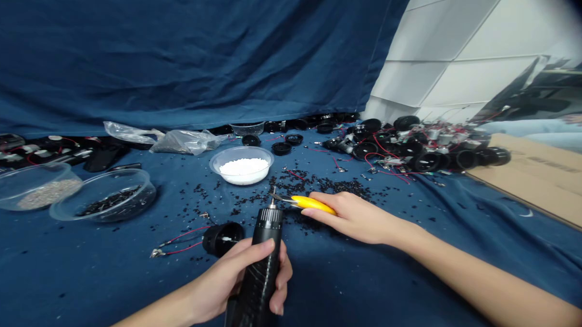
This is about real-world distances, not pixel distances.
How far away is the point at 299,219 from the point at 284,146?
271mm

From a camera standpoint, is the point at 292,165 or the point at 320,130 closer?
the point at 292,165

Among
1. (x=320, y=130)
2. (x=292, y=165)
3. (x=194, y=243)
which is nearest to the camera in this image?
(x=194, y=243)

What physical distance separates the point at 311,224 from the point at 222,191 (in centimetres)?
20.1

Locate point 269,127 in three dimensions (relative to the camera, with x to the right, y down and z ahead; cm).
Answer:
(-7.9, -17.7, 56.5)

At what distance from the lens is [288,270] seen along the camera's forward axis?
0.17 m

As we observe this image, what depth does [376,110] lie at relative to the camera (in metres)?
0.62

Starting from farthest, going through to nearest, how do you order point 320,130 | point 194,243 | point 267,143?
point 320,130 > point 267,143 > point 194,243

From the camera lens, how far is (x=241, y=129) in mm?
557

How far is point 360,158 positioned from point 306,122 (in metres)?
0.27

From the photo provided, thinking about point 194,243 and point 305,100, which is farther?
point 305,100

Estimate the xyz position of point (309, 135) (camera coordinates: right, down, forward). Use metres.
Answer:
(0.064, -0.136, 0.572)

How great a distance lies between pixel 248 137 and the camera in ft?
1.54

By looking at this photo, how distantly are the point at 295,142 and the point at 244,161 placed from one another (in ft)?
0.63

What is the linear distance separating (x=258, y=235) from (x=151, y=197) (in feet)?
0.85

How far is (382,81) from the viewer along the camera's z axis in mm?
556

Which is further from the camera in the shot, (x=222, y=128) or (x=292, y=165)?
(x=222, y=128)

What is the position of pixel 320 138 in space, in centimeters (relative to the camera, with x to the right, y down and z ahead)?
(9.8, -11.6, 55.2)

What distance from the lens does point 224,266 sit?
0.14 m

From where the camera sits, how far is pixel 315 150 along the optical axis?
478 millimetres

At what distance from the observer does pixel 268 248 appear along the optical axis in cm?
15.3

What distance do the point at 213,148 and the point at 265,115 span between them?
0.23 m

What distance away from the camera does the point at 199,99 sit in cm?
45.1
